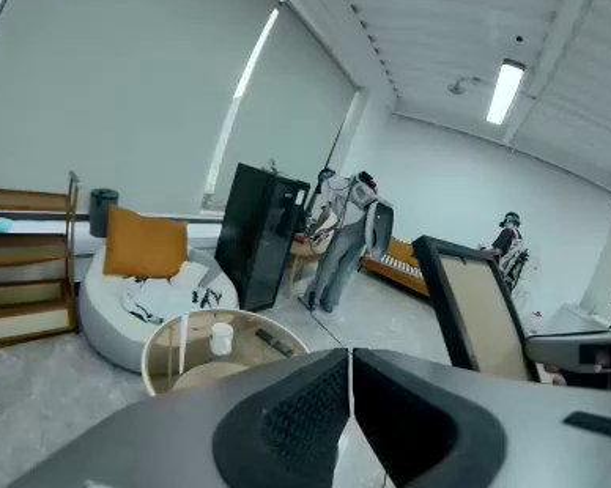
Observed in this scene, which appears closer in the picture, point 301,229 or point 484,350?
point 484,350

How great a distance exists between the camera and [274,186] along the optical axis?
4.839ft

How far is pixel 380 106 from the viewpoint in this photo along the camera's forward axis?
322.8 cm

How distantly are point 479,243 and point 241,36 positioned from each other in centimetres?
382.5

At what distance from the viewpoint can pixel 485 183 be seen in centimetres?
285.6

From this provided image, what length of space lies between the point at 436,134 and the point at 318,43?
2.333m

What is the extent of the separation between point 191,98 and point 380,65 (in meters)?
2.513

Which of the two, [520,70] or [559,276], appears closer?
[520,70]

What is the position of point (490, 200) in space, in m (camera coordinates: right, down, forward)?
(2.717, -0.633, 2.836)

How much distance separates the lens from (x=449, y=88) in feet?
6.166

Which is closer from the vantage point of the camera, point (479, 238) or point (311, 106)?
point (311, 106)

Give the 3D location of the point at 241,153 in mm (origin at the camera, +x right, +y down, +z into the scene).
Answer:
(-598, -819, 2091)

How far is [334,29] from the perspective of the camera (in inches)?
75.00

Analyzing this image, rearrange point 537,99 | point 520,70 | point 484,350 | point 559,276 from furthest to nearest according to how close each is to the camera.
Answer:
point 559,276 > point 537,99 > point 520,70 > point 484,350

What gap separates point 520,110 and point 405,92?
1782mm

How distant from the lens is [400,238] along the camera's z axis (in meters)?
3.640

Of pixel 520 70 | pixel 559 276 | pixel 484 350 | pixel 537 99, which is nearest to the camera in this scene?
pixel 484 350

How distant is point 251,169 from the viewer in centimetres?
155.1

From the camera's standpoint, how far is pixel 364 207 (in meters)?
1.726

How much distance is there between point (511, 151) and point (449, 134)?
1.004 meters

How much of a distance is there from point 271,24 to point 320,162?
1.762 metres

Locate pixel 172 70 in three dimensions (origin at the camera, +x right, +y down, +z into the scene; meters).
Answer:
(-0.942, -1.148, 1.313)

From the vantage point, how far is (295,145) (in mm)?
2578
